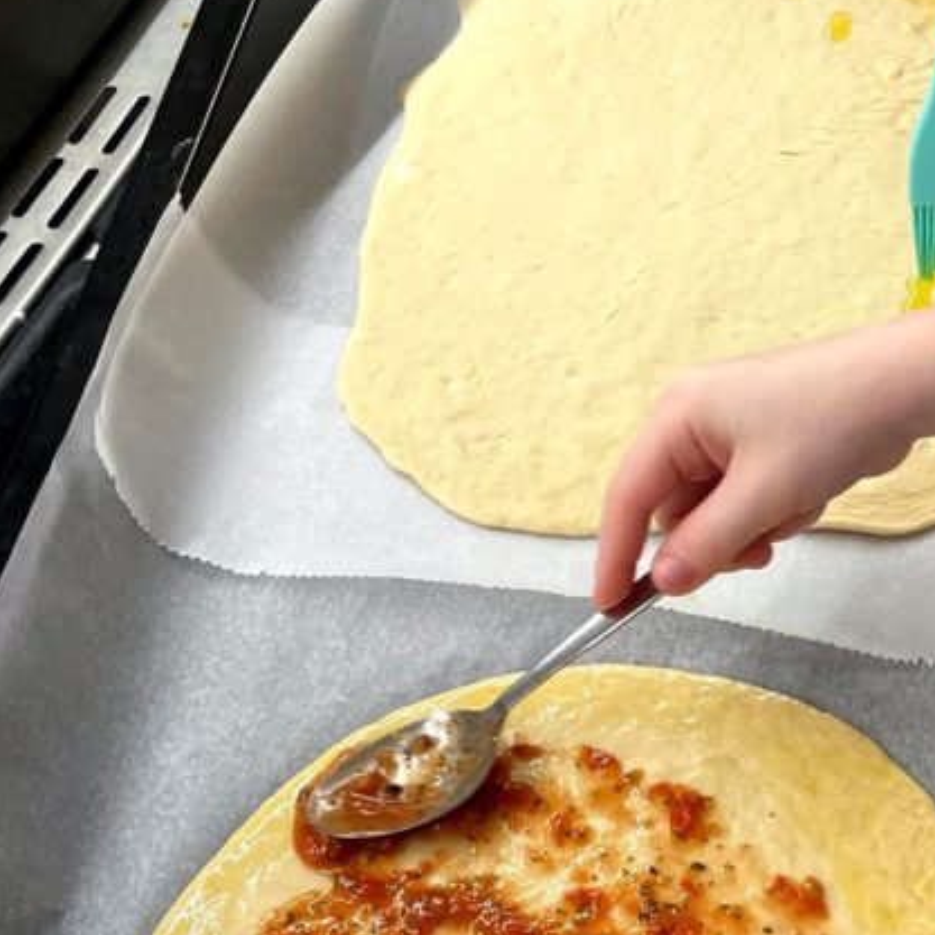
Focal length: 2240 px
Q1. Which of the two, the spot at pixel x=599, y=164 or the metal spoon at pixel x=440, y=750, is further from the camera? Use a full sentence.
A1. Of the spot at pixel x=599, y=164 and the metal spoon at pixel x=440, y=750, the camera is farther from the spot at pixel x=599, y=164.

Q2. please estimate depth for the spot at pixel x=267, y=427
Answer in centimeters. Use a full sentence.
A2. The estimated depth of the spot at pixel x=267, y=427 from the camera is 67.6 cm.

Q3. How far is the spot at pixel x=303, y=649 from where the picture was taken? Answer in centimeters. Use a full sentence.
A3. The camera is separated from the spot at pixel x=303, y=649 by 64.0 cm.

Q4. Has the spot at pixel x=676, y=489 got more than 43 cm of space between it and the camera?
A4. Yes.

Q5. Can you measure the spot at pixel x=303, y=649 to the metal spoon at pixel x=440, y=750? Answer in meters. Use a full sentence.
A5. The distance separating the spot at pixel x=303, y=649 and the metal spoon at pixel x=440, y=750 is roughly 0.062 m.

